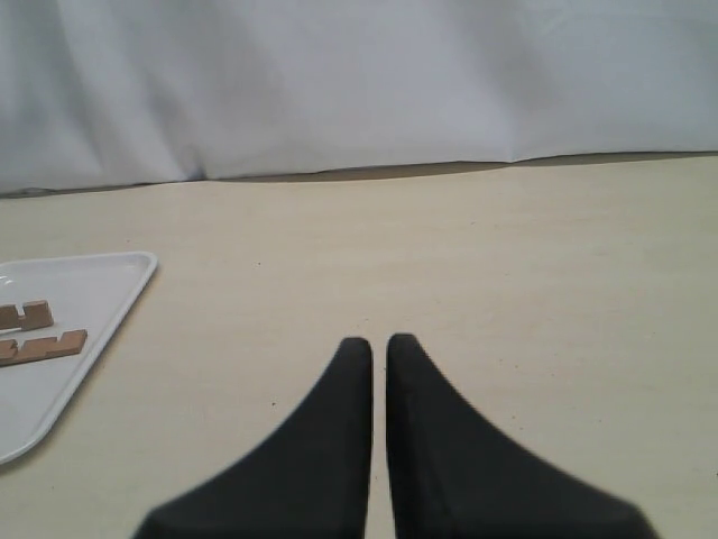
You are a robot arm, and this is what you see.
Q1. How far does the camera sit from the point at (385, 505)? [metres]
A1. From the lens, the point at (385, 505) is about 0.309 metres away.

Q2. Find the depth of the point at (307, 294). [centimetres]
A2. From where the picture was taken, the point at (307, 294) is about 49.5 centimetres away.

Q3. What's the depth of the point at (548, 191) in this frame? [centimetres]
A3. Seen from the camera, the point at (548, 191) lies at a depth of 61.8 centimetres.

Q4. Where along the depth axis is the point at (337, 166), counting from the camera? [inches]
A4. Measured from the camera, the point at (337, 166) is 27.9 inches away.

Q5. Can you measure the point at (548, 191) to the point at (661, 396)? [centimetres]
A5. The estimated distance from the point at (661, 396) to the point at (548, 191) is 30.7 centimetres.

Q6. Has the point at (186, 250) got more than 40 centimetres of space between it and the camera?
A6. yes

